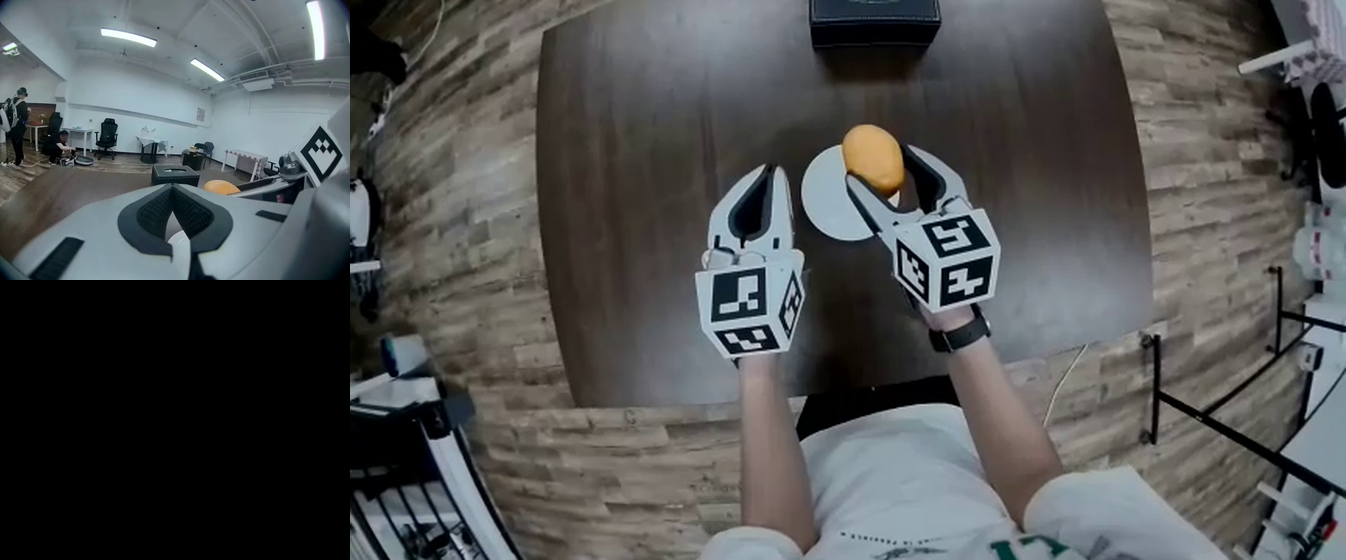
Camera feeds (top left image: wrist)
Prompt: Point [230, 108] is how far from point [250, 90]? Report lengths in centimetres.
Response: 119

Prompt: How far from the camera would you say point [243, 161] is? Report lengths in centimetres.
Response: 327

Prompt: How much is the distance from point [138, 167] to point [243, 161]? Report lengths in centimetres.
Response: 381

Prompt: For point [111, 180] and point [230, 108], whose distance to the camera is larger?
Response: point [230, 108]

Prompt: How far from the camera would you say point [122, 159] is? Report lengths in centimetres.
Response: 278

